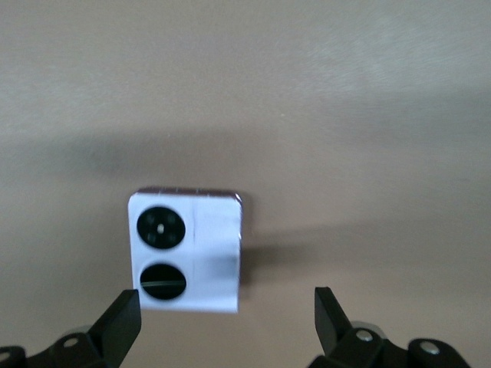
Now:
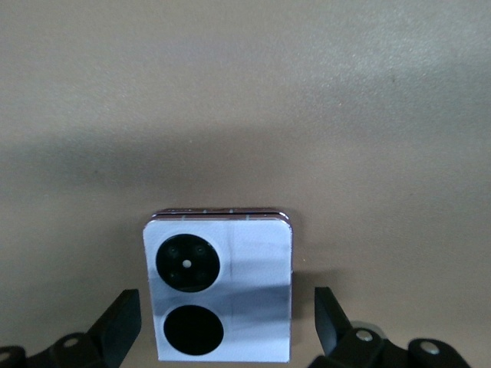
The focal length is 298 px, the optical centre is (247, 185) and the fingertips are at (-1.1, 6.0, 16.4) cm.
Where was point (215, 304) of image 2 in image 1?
[181, 262]
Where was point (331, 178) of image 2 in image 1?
[283, 170]
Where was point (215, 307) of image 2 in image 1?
[181, 264]
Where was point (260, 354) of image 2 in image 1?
[214, 304]
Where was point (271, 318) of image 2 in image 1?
[224, 276]
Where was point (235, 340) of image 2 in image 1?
[196, 290]
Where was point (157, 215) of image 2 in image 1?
[139, 190]
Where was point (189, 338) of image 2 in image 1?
[159, 288]
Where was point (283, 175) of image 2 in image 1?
[240, 165]
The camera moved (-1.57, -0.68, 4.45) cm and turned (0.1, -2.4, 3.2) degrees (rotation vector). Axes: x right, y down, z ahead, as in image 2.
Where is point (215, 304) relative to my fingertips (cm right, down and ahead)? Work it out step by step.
In image 1: (181, 262)
Lens distortion: small
Corrected for the turn = (181, 262) rotated by (-0.1, 2.4, -3.2) degrees = (198, 265)
Disparity in y = 265 - 304 = -39 px
Pixels from centre = 265 - 185 = 80 px
Depth = (focal length × move down - pixels from centre × move ahead) / disparity = (298 × (-0.68) - 80 × 4.45) / (-39) = (-202.64 - 356) / (-39) = -558.64 / (-39) = 14.3 cm
Right of the camera = (x - centre x) × depth / focal length = (215 - 247) × 14.3 / 298 = -1.5 cm
Down from the camera = (y - centre y) × depth / focal length = (304 - 185) × 14.3 / 298 = 5.7 cm
Offset = (right, down, depth) - fingertips = (-1.5, 5.7, 14.3) - (-1.1, 6.0, 16.4) = (-0.4, -0.3, -2.1) cm
Is that point where the fingertips would close? yes
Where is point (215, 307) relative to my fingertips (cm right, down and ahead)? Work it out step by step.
In image 1: (181, 264)
Lens distortion: small
Corrected for the turn = (181, 264) rotated by (-0.1, 2.4, -3.2) degrees = (198, 267)
Disparity in y = 267 - 307 = -40 px
Pixels from centre = 267 - 185 = 82 px
Depth = (focal length × move down - pixels from centre × move ahead) / disparity = (298 × (-0.68) - 82 × 4.45) / (-40) = (-202.64 - 364.9) / (-40) = -567.54 / (-40) = 14.2 cm
Right of the camera = (x - centre x) × depth / focal length = (215 - 247) × 14.2 / 298 = -1.5 cm
Down from the camera = (y - centre y) × depth / focal length = (307 - 185) × 14.2 / 298 = 5.8 cm
Offset = (right, down, depth) - fingertips = (-1.5, 5.8, 14.2) - (-1.1, 6.0, 16.4) = (-0.4, -0.2, -2.2) cm
Is that point where the fingertips would close? yes
